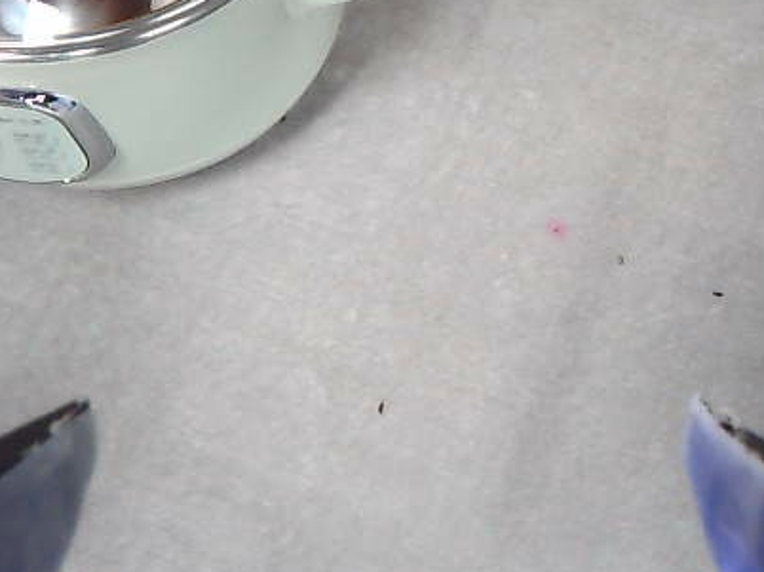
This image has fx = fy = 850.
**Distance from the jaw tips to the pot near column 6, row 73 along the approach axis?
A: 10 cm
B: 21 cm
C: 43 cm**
B

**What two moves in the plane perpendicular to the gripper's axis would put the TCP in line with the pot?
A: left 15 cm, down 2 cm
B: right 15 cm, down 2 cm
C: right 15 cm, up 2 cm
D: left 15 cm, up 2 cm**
D

